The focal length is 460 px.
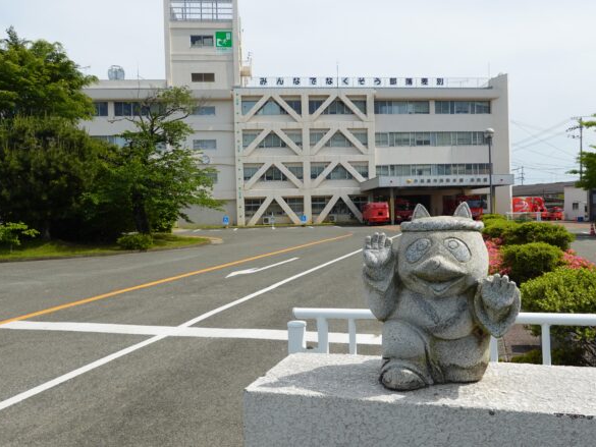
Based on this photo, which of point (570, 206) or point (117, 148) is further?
point (570, 206)

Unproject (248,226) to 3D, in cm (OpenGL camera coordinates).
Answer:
(-525, -32, -4905)

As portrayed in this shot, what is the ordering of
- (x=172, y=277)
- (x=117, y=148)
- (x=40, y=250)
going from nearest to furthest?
(x=172, y=277) → (x=40, y=250) → (x=117, y=148)

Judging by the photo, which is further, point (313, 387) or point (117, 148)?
point (117, 148)

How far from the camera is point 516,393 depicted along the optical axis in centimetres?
232

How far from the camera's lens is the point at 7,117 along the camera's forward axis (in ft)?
88.8

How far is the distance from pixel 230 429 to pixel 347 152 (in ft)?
156

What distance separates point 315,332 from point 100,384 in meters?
3.22

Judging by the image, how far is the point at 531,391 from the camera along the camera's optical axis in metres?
2.34

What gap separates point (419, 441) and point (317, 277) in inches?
431

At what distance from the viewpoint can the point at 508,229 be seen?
12401 mm

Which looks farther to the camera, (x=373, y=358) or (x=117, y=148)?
(x=117, y=148)

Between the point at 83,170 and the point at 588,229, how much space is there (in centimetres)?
3257

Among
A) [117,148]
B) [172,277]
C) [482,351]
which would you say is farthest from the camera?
[117,148]

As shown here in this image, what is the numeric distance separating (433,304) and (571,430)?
0.87 metres

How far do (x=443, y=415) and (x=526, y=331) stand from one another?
5.32 metres

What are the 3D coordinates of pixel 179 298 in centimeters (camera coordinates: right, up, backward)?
(-266, -171, -1055)

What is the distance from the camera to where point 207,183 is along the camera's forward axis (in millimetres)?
27843

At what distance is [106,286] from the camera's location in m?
12.8

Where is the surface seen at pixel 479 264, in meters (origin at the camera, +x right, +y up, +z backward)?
(1.02, -0.23, -2.50)

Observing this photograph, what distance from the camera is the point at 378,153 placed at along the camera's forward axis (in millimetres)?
50475

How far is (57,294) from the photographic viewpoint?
11.8 metres

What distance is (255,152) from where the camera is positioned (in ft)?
165
